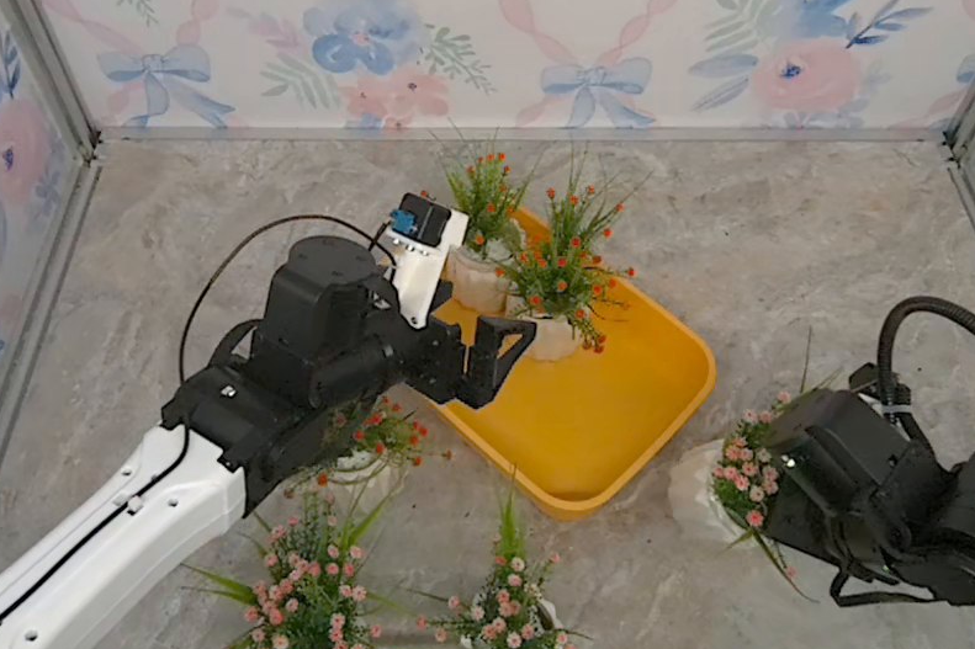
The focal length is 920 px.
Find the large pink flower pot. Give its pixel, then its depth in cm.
(311, 611), 69.3 cm
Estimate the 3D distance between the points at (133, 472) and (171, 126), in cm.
81.6
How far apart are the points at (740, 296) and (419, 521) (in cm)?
45.1
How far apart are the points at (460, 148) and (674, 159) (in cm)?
28.2
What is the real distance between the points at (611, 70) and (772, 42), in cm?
20.2
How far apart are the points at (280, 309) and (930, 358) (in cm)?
77.6
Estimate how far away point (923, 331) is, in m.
1.041
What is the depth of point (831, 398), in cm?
57.5
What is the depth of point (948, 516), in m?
0.507
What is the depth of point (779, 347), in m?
1.031
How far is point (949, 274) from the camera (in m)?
1.090
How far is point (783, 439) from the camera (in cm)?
57.7
